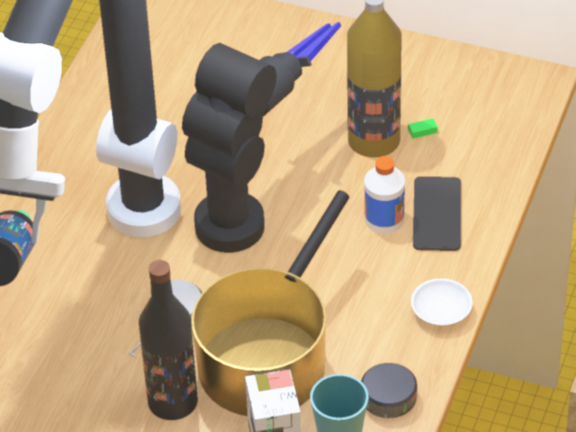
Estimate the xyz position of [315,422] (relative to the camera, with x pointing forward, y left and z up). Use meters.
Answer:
(3.303, -0.040, -0.300)

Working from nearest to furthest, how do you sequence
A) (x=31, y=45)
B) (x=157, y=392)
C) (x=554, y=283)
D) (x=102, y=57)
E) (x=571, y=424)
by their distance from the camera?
1. (x=571, y=424)
2. (x=31, y=45)
3. (x=157, y=392)
4. (x=102, y=57)
5. (x=554, y=283)

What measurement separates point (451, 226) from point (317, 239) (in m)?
0.278

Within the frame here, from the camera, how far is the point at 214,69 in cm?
343.1

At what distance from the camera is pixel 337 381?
10.857ft

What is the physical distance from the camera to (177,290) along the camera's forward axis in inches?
138.86

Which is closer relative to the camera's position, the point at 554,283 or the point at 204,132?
the point at 204,132

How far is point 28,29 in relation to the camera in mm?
3065

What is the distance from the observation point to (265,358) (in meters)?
3.469

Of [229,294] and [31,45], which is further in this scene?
[229,294]

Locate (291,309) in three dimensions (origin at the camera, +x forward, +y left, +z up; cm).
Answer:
(349.1, -0.5, -14.3)

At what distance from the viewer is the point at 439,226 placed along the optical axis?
11.945 ft

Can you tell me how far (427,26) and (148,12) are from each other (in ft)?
1.626

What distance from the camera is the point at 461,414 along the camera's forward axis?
449.2 centimetres

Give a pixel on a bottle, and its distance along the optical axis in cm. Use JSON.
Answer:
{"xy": [167, 349], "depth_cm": 327.7}

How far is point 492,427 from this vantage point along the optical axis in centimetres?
446.7

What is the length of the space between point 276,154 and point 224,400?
541 mm

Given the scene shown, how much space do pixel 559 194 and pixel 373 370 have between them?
85.5cm
